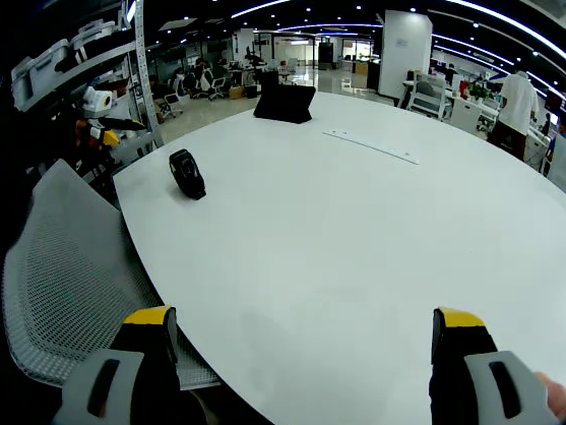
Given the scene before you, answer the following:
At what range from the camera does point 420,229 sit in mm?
313

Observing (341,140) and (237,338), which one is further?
(341,140)

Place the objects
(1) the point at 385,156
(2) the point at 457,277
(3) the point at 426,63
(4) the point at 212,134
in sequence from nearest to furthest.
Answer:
1. (2) the point at 457,277
2. (1) the point at 385,156
3. (4) the point at 212,134
4. (3) the point at 426,63

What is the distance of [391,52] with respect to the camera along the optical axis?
136.47 inches

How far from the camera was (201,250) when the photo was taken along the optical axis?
0.314 metres

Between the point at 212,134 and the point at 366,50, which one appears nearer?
the point at 212,134

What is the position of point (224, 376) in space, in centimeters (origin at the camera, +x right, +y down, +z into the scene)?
(-6.7, 17.6, 17.6)

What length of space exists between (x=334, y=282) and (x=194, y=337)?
0.190m

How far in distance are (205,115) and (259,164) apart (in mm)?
3761

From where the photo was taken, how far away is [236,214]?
37.3 cm

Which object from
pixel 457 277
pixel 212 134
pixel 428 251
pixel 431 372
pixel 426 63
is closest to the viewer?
pixel 431 372

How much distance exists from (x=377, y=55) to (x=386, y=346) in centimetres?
586.3

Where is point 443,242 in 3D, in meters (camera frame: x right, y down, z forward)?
(0.266, 0.052, 0.285)

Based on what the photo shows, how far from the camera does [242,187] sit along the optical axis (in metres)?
0.433

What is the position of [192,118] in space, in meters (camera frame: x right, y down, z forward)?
(-1.740, -1.762, 3.561)

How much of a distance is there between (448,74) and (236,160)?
249.77 inches

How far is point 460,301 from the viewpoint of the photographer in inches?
8.01

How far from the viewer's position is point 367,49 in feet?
14.435

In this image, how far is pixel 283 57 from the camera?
16.359 ft

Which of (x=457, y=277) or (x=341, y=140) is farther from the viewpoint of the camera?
(x=341, y=140)

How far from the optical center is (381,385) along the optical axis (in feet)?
0.503

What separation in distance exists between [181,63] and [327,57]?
4.174 meters

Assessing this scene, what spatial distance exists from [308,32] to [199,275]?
7.114 metres
